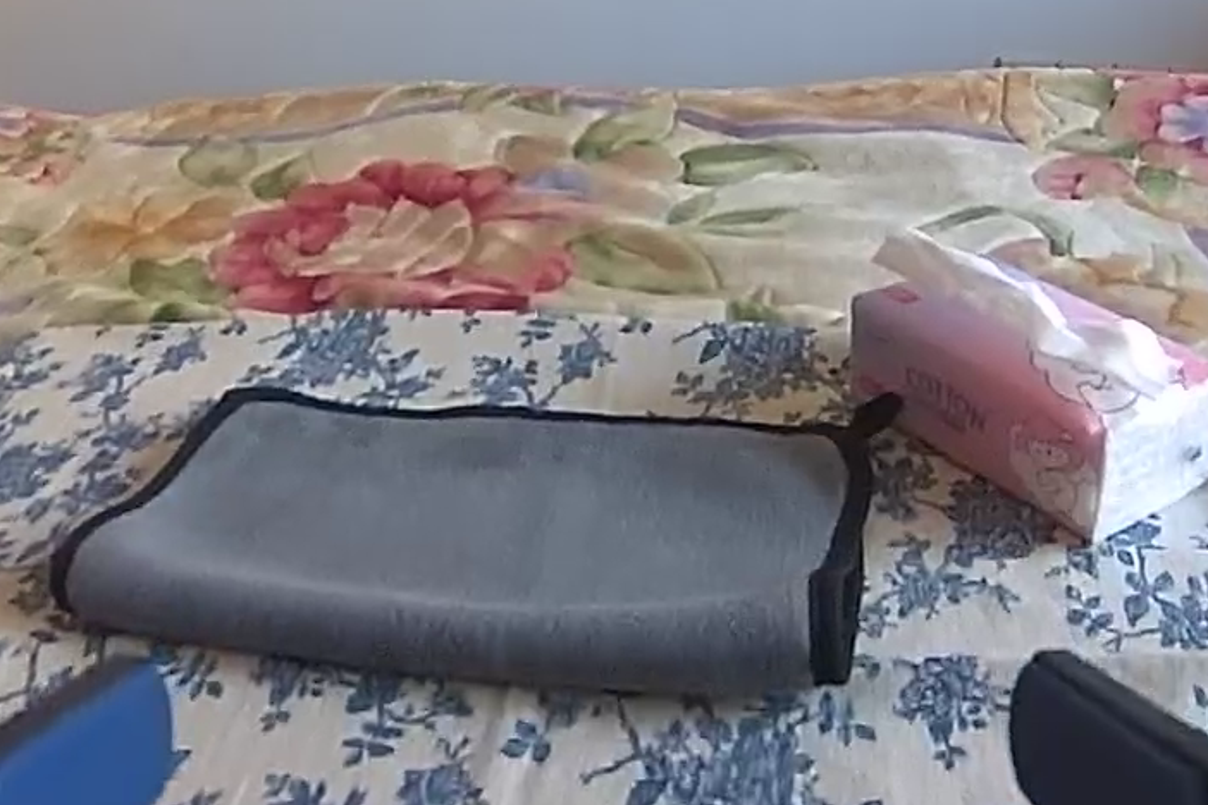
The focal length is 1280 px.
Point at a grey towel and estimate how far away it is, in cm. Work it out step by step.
Location: (441, 544)
Opposite edges: (73, 533), (861, 549)
Size in the image = sqrt((861 - 73)^2 + (549 - 533)^2) = 788 px
Physical size: about 30.8 cm
Depth = focal length * physical size / size in the image = 1280 * 30.8 / 788 = 50.0 cm
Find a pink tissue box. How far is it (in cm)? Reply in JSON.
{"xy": [1083, 442], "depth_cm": 47.0}
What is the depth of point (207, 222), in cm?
92.8
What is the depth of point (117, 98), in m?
2.010
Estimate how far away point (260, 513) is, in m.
0.517
